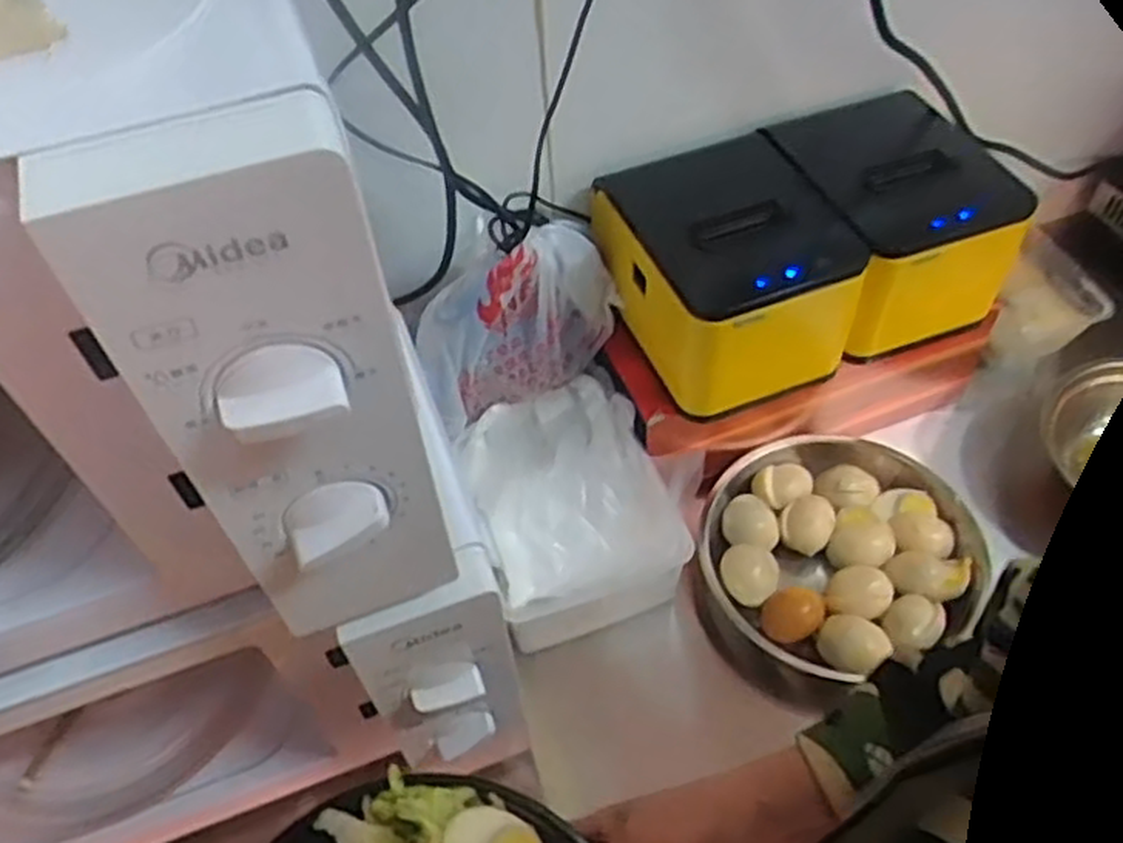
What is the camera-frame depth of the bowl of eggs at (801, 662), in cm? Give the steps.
Edges: (692, 577), (992, 575)
True size across the line of sight: about 23.6 cm
Apparent size = sqrt((992 - 692)^2 + (577 - 575)^2) = 300 px
Focal length: about 880 px
Depth = focal length * true size / apparent size = 880 * 23.6 / 300 = 69.2 cm
